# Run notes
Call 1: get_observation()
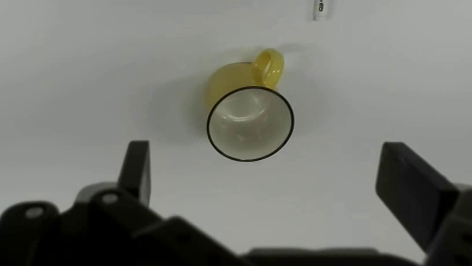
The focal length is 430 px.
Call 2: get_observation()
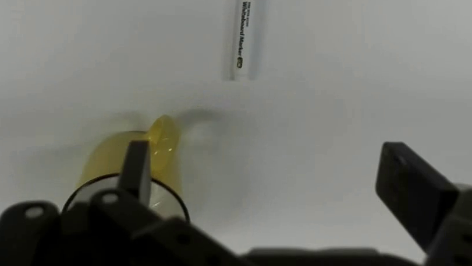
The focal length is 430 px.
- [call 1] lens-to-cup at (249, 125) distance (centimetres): 55
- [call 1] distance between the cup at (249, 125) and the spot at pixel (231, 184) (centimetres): 11
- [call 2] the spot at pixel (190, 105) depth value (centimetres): 37
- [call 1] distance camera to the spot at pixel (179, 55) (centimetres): 51
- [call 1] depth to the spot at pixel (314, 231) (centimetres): 69
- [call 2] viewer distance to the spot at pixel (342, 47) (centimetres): 37
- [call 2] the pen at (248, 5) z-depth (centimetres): 33
